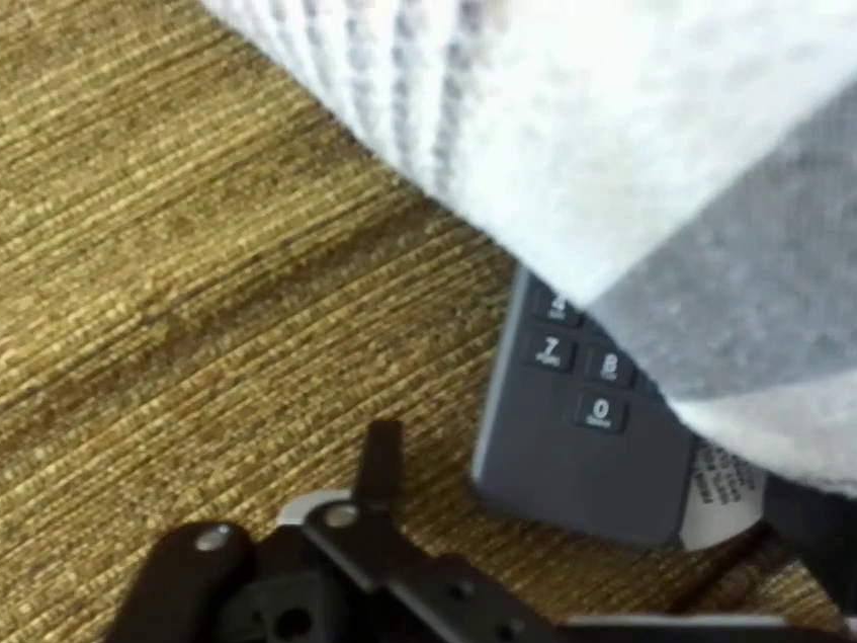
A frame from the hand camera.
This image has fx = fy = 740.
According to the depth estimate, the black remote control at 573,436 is 15.0 cm from the camera.
